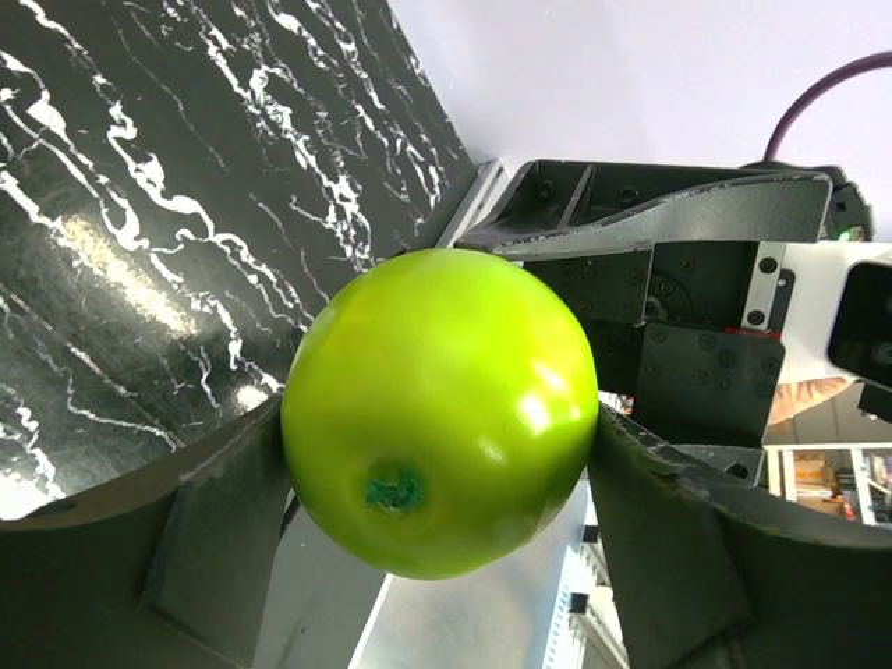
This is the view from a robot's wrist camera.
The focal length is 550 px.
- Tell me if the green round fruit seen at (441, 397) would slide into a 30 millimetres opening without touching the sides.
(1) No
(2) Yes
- 1
